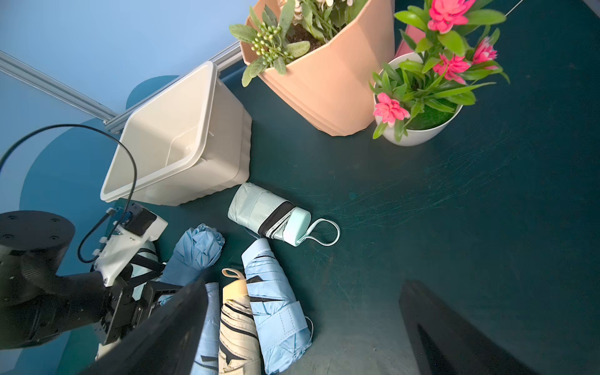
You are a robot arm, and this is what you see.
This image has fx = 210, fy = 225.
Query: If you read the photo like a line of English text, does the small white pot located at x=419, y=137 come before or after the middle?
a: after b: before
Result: a
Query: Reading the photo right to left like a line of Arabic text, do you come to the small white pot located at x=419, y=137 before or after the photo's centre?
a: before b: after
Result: a
